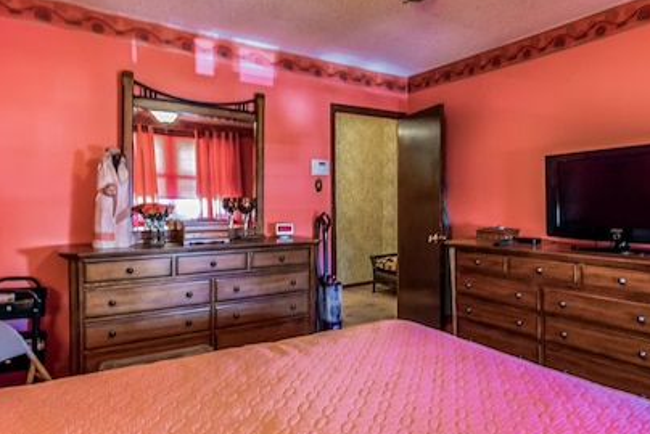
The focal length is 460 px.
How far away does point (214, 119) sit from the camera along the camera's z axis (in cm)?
350

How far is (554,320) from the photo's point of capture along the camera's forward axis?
8.29 feet

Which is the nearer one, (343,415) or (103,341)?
(343,415)

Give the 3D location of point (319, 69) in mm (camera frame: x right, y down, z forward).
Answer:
(-31, -1273, 3950)

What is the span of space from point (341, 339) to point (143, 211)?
6.68 feet

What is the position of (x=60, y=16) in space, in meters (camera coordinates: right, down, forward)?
(-1.62, -1.24, 3.00)

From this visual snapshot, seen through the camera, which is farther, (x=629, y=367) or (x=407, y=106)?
(x=407, y=106)

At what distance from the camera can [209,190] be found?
11.3 ft

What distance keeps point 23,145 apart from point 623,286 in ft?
11.5

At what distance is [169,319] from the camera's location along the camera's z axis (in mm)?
2837

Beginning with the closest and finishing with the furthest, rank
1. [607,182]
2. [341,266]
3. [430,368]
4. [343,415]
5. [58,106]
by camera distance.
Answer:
[343,415]
[430,368]
[607,182]
[58,106]
[341,266]

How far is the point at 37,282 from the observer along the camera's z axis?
2.93m

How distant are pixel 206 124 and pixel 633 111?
2.89 metres

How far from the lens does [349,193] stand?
21.3 feet

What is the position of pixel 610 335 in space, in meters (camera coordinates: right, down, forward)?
(1.50, 0.62, 2.25)

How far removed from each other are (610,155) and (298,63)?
8.15 ft

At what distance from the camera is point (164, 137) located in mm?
3327

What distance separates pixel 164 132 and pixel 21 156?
2.70 ft

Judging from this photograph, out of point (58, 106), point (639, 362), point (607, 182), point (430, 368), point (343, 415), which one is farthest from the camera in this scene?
point (58, 106)

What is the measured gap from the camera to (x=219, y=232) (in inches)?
138

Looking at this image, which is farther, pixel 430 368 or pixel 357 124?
pixel 357 124

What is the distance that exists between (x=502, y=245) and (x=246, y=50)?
2.42m

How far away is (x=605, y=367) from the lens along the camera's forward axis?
2287 millimetres
